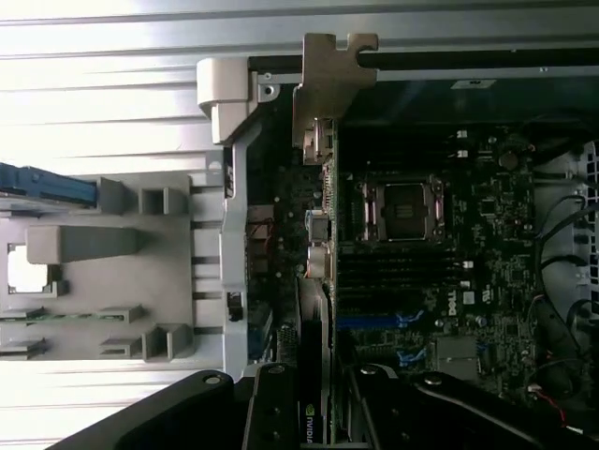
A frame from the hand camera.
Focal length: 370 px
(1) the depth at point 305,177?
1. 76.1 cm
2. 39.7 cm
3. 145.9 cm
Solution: 2
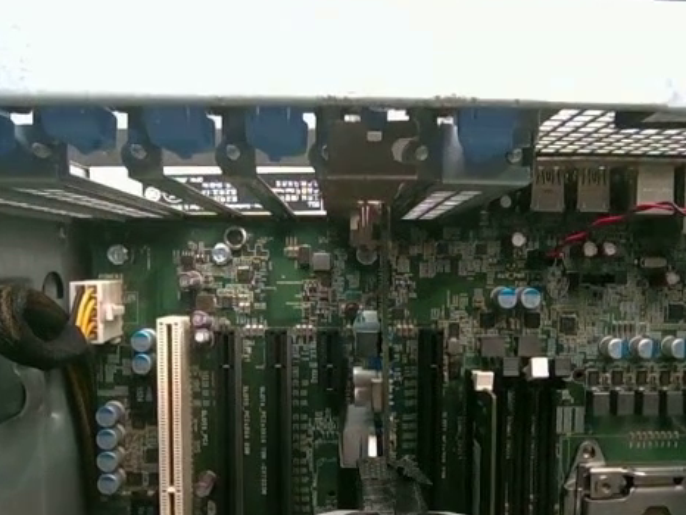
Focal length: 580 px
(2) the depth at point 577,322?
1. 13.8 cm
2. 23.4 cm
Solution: 2
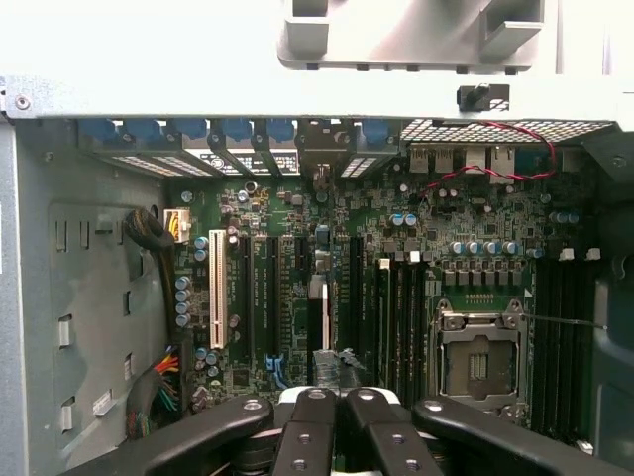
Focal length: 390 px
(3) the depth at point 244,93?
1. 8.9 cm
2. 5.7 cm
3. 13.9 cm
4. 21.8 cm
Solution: 3
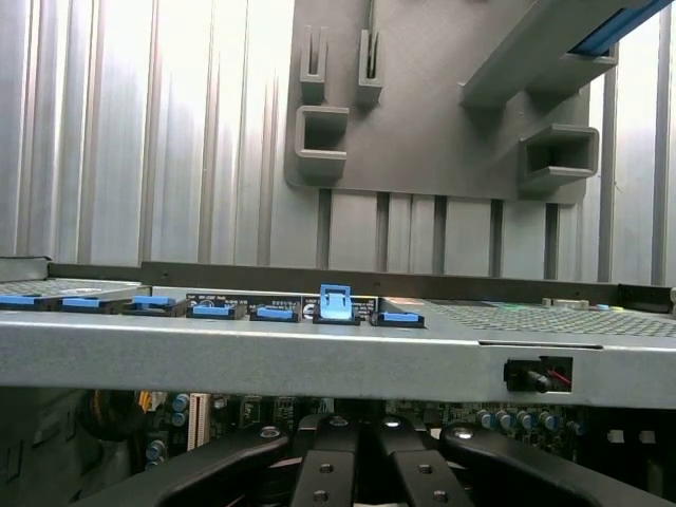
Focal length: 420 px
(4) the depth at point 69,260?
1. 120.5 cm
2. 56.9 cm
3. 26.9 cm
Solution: 3
